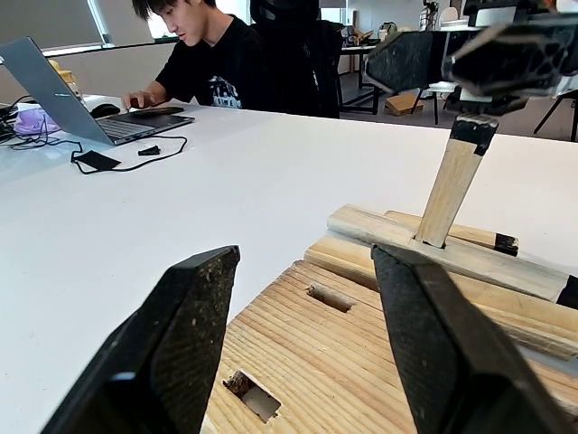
Which one is more distant from the lens: the spot at pixel (302, 279) or the spot at pixel (206, 323)?
Answer:
spot at pixel (302, 279)
Along the viewing direction, how far away is the standing crossbar at (447, 193)? In meters, please. Just the number.
Answer:
0.222
How far back from the lens is the spot at pixel (181, 23)? In meters, please. Just the number.
Answer:
0.866
Find the distance between the standing crossbar at (447, 193) and the spot at pixel (213, 345). In meters, please. Just the number.
Answer:
0.215
What is the depth value of the spot at pixel (231, 284)? In meters, please. Just the number.
Answer:
0.093
How much distance separates the camera from the spot at pixel (215, 237)? In meters, please. Just the number.
Answer:
0.335
In this picture, how far from the camera is the spot at pixel (201, 270)? In meters, please. Just the number.
Answer:
0.072
Please tell me the depth of the spot at pixel (213, 345) as seen from the camera. In meters, please. Just the number.
Answer:
0.077
